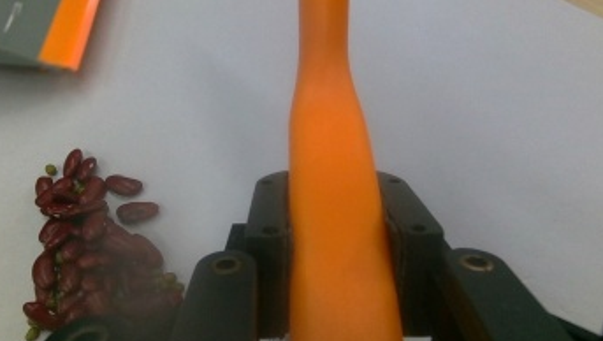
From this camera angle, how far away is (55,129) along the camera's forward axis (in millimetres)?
183

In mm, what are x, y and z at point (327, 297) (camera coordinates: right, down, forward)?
(5, 25, 74)

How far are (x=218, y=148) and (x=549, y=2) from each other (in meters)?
0.24

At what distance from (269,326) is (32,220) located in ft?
0.43

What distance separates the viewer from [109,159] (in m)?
0.17

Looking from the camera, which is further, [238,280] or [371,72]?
[371,72]

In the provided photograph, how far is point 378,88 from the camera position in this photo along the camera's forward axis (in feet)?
0.68

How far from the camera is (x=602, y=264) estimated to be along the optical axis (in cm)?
15.7

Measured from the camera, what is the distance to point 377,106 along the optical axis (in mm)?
201

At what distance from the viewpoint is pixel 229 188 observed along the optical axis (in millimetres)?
168

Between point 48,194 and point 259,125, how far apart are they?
0.316 feet

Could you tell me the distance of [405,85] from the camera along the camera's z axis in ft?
0.69

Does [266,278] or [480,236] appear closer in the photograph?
[266,278]

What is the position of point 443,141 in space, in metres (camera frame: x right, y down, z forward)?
(0.070, -0.014, 0.190)

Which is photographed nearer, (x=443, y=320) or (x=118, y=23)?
(x=443, y=320)

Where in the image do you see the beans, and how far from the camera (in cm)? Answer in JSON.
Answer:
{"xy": [88, 234], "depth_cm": 14.0}

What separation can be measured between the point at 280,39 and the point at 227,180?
0.10 metres

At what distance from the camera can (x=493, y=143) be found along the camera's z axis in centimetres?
19.0
